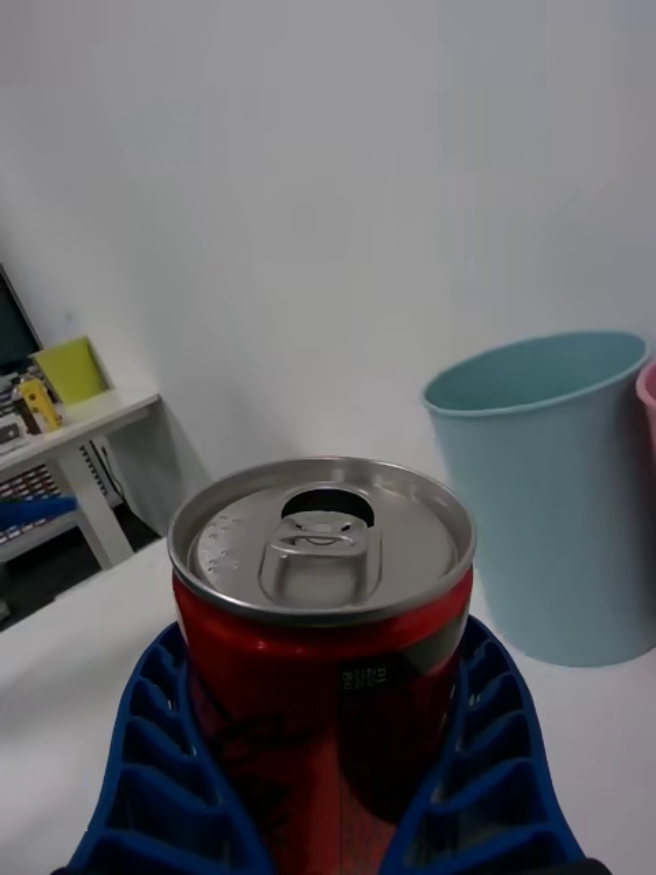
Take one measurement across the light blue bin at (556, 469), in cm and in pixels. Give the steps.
Real size: about 26.7 cm
Opposite edges: (534, 339), (550, 662)
Size in pixels = sqrt((550 - 534)^2 + (662 - 339)^2) = 323 px
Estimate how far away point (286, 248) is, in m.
0.763
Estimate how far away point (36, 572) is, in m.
3.094
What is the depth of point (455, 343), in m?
0.587
